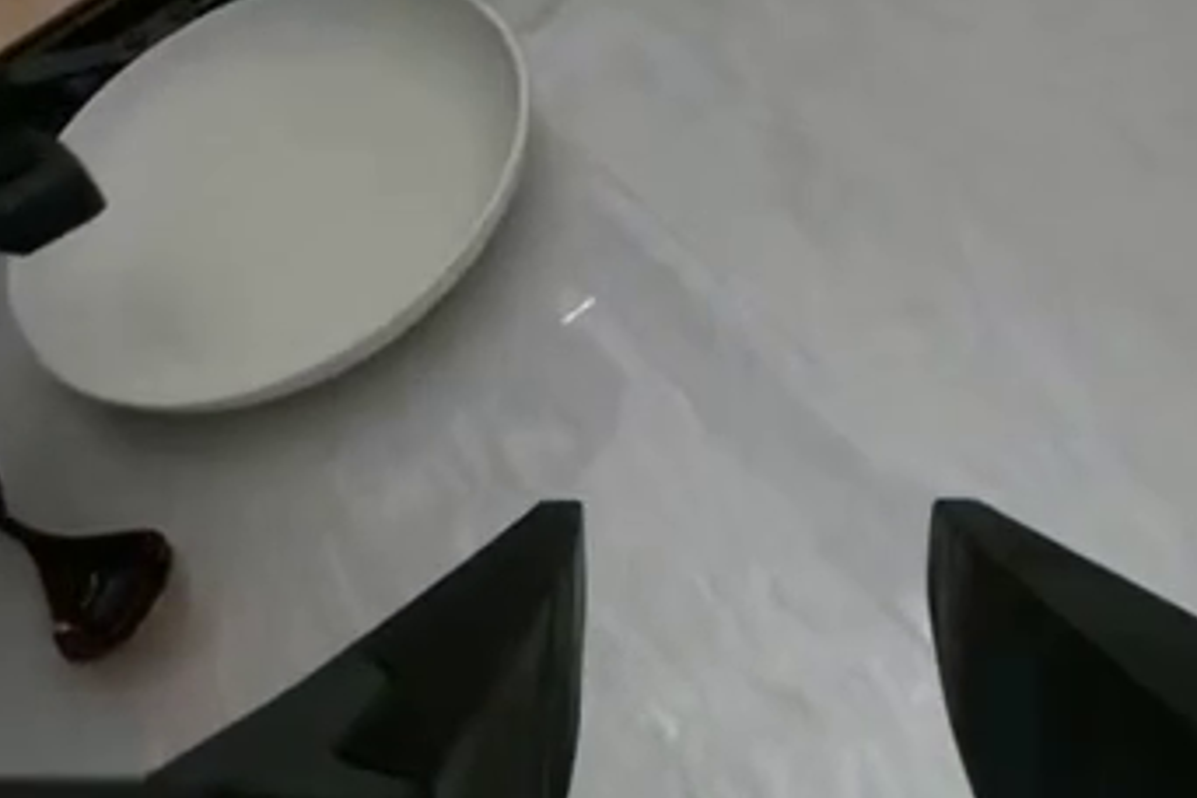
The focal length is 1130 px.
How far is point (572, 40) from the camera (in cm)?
43.1
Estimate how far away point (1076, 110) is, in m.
0.356
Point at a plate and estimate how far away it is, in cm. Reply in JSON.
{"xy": [295, 145], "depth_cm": 42.3}
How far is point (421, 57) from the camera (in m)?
0.425
